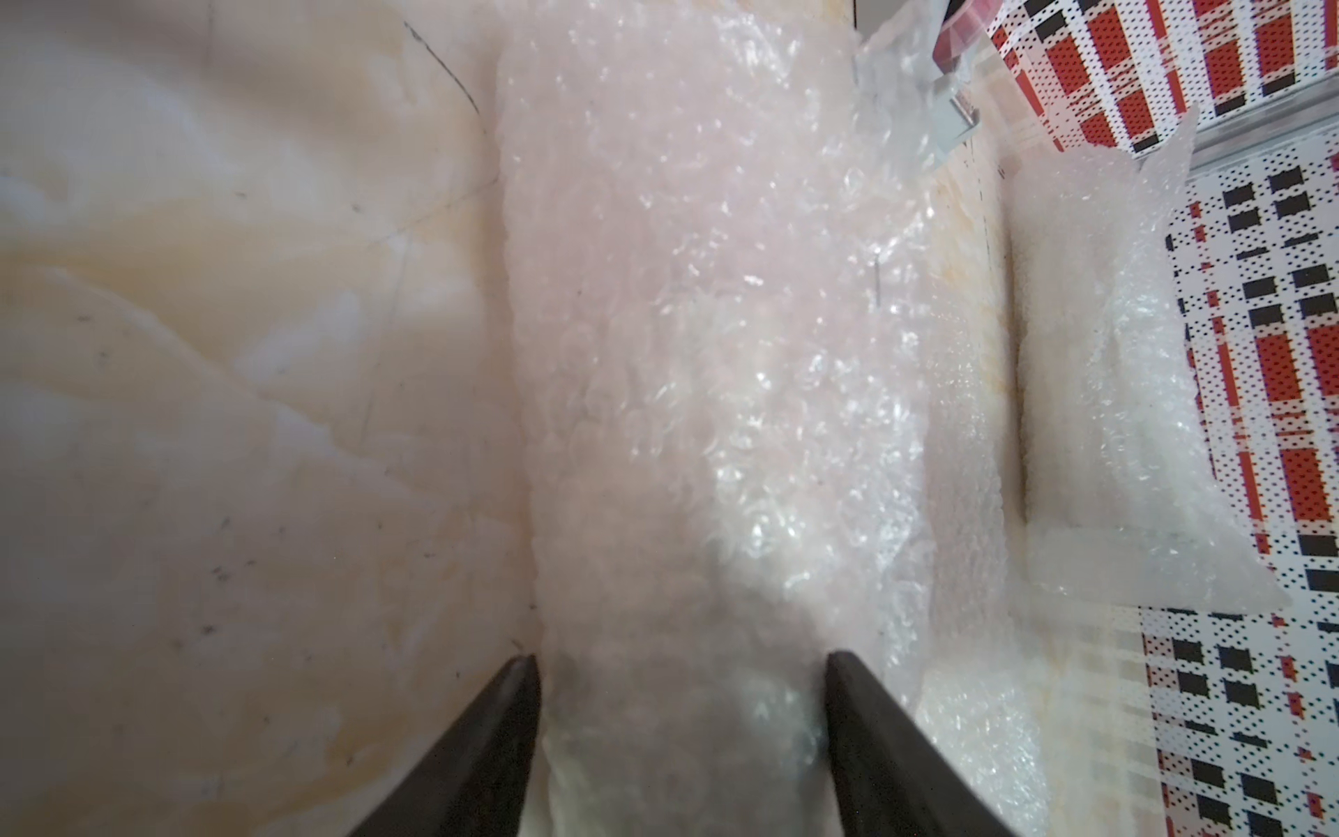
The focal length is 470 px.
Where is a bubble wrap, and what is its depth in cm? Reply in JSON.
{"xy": [1137, 533], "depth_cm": 26.9}
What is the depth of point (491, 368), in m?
0.115
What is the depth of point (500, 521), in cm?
11.4
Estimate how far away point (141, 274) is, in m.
0.082
